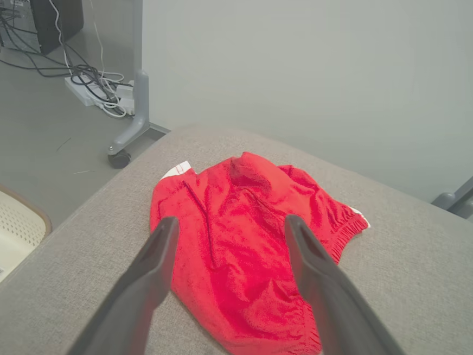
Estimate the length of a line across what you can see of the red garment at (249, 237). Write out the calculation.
Physical size ~ 17.2 cm
Edges: (212, 335), (277, 165)
Size in the image = sqrt((277 - 212)**2 + (335 - 165)**2) = 182 px
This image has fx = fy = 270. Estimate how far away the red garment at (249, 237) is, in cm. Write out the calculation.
Depth = focal length * physical size / size in the image = 270 * 17.2 / 182 = 25.5 cm
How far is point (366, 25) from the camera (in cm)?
56.6
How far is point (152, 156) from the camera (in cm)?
38.6
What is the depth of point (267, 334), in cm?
20.2
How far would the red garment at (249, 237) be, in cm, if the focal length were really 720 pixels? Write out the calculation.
Depth = focal length * physical size / size in the image = 720 * 17.2 / 182 = 68.0 cm
